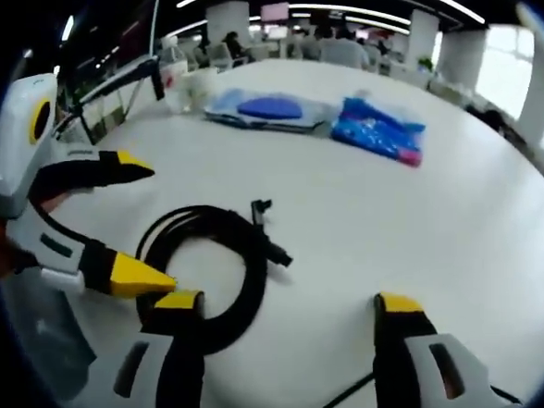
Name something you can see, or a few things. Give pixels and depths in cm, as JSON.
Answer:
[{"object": "coil", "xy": [208, 275], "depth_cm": 13.2}]

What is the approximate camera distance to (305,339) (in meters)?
0.10

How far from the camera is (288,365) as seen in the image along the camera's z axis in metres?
0.09

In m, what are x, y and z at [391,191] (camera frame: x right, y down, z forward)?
(0.125, -0.014, 0.178)

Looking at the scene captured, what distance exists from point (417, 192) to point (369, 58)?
2.91 m

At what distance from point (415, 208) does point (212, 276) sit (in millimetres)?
198

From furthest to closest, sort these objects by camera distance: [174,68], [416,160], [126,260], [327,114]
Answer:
[174,68]
[327,114]
[416,160]
[126,260]

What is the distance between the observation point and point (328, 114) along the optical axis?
9.74 inches

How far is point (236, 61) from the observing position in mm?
2396

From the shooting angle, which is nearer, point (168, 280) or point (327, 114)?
point (168, 280)

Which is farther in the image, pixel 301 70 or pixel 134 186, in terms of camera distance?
pixel 301 70

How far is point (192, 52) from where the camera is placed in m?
2.56

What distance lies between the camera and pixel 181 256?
142mm

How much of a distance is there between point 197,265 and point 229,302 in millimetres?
39

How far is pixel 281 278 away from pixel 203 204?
0.333 feet

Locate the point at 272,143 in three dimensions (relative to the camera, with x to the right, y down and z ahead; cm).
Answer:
(0.0, -7.6, 23.9)

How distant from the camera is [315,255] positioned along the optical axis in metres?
0.14

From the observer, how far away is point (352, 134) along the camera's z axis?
0.23 metres
